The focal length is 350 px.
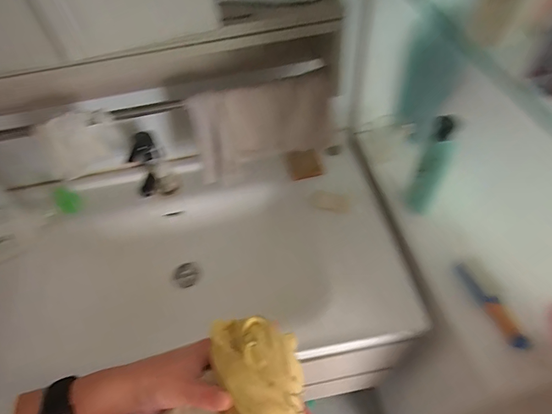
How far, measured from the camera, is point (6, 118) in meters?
0.676

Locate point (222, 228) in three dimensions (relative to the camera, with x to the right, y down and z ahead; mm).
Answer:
(-128, 51, 838)

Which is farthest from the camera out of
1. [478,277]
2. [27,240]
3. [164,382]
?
[27,240]

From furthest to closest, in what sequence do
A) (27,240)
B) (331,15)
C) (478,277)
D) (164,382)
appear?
(27,240), (478,277), (331,15), (164,382)

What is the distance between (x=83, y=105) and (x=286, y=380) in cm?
63.6

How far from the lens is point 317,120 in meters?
0.644

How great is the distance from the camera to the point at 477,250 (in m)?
0.648

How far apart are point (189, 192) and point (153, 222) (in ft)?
0.355

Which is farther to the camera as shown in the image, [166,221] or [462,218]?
[166,221]

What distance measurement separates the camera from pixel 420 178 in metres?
0.666

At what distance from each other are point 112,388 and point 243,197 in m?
0.535

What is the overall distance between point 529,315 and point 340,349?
294 mm

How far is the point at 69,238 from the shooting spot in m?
0.766

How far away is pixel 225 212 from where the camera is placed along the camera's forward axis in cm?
82.8

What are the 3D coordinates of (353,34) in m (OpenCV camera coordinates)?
(0.151, -0.338, 0.685)

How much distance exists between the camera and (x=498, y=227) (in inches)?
24.54

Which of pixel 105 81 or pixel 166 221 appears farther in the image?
pixel 166 221

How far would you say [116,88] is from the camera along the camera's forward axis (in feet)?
2.178

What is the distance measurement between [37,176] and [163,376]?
724mm

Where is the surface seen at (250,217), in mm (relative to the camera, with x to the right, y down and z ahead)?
(-61, 24, 829)

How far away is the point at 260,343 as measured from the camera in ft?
1.043

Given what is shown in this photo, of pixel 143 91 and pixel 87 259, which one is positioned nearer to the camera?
pixel 143 91

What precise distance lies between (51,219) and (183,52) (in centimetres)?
50.0
